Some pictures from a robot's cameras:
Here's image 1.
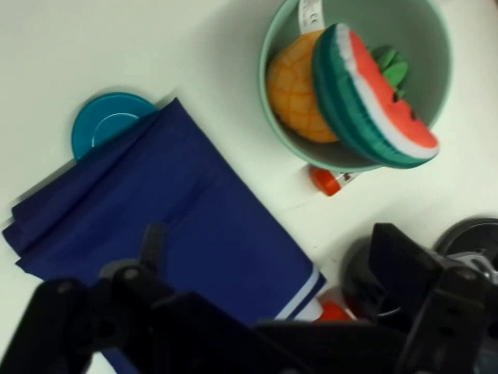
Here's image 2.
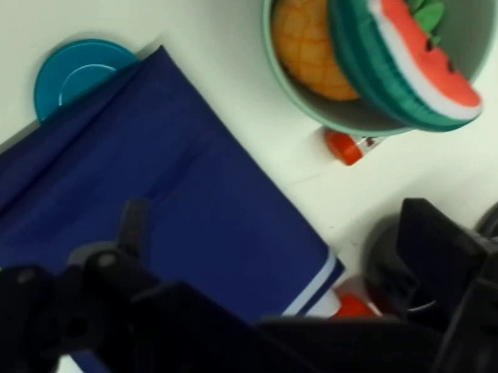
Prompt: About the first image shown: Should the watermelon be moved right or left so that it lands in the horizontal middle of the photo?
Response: Left.

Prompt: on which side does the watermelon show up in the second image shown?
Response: Right.

